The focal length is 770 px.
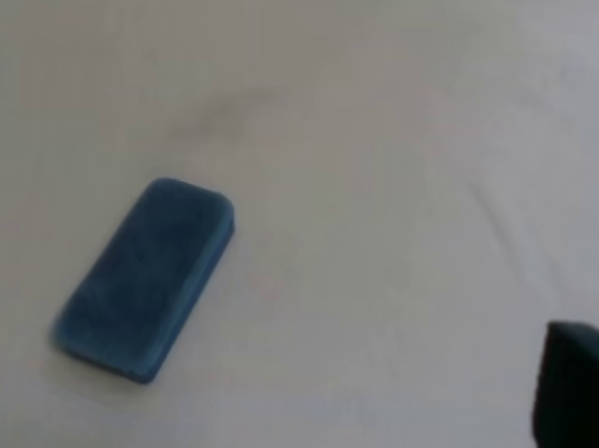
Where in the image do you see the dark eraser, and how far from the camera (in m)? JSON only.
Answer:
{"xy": [144, 279], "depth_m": 0.400}

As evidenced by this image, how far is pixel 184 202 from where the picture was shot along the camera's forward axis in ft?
1.412

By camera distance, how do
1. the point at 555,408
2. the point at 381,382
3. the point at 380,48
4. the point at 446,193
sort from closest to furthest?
the point at 555,408, the point at 381,382, the point at 446,193, the point at 380,48

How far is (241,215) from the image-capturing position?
0.441 m

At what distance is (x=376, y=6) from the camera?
0.547m

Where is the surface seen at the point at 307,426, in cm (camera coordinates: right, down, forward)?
(0.4, 9.7, 37.3)

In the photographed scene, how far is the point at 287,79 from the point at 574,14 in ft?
0.689

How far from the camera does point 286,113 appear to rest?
487mm

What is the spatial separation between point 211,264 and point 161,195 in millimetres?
52

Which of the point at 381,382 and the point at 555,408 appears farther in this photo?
the point at 381,382

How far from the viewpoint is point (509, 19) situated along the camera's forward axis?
0.543m

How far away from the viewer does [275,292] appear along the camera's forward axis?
1.358 feet

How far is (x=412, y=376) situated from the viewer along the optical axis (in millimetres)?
390

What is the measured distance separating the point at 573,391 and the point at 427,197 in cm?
34.7

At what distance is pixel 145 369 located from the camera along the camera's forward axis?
14.72 inches

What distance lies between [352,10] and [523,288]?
23.7cm

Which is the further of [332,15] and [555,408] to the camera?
[332,15]

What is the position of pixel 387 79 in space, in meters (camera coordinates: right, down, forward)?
(0.058, -0.095, 0.506)
